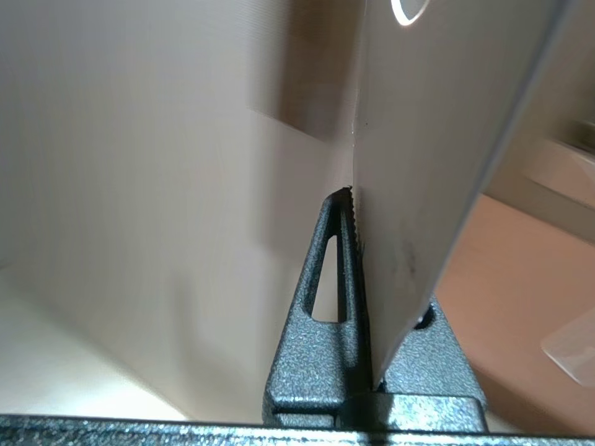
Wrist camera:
Query: What is the distance between the surface at x=88, y=159 and the surface at x=245, y=34, measured point to point?
A: 34.4 cm B: 99.8 cm C: 58.6 cm
Result: A: 34.4 cm
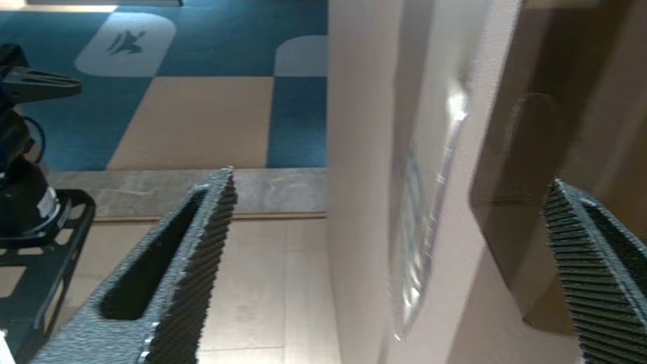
Query: What is the distance between the surface at x=300, y=44 and the surface at x=51, y=7, measured point to point?
A: 60.7 cm B: 147.4 cm C: 94.6 cm D: 39.0 cm
Result: B: 147.4 cm
